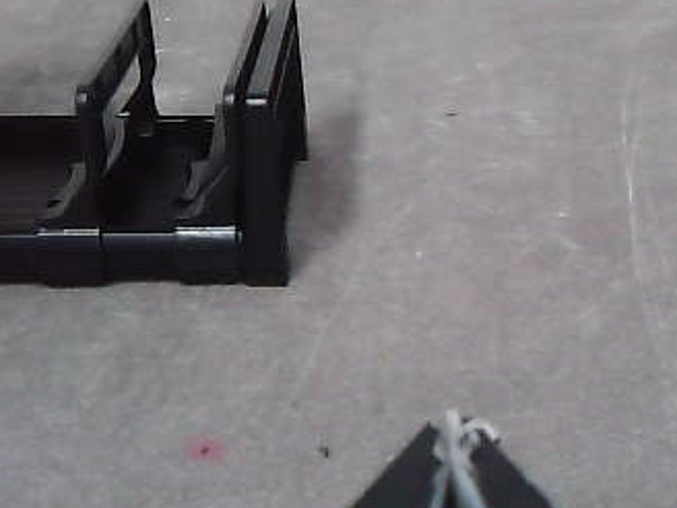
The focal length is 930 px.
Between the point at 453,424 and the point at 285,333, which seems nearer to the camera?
the point at 453,424

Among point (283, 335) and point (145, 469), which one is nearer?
point (145, 469)

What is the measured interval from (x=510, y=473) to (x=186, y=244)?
26.6cm

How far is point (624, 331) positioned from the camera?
32.8 centimetres

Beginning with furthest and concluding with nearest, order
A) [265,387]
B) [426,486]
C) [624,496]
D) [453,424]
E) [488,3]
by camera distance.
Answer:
1. [488,3]
2. [265,387]
3. [624,496]
4. [453,424]
5. [426,486]

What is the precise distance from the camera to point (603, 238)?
38.1cm

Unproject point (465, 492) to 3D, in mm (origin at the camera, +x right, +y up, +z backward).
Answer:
(14, -27, -105)

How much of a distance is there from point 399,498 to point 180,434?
0.205 meters

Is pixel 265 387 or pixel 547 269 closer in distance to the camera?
pixel 265 387

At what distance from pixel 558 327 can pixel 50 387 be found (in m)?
0.175

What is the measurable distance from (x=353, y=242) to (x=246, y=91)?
8.3cm

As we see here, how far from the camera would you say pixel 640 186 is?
1.363ft

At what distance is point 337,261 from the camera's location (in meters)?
0.377

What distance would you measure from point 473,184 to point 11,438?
0.222 meters

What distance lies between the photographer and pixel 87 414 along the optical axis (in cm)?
30.9

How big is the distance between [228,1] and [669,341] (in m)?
0.431

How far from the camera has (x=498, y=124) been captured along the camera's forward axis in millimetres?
477

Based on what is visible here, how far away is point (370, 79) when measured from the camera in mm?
533

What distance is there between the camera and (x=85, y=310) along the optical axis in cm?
35.8

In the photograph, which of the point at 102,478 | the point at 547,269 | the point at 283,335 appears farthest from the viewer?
the point at 547,269

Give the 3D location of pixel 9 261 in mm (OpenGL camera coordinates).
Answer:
(-122, -3, -369)

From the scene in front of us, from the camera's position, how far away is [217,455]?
11.42 inches

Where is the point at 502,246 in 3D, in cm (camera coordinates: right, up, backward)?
(6.8, 0.3, -37.9)
